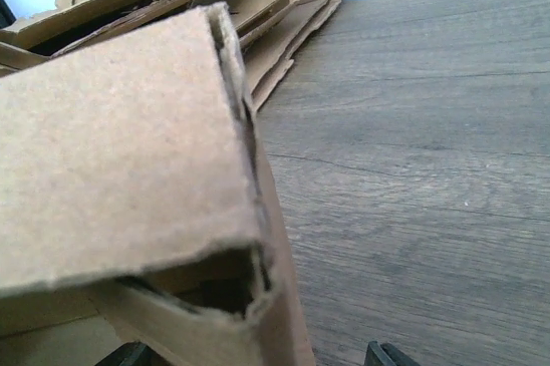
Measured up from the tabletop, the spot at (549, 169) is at 0cm.
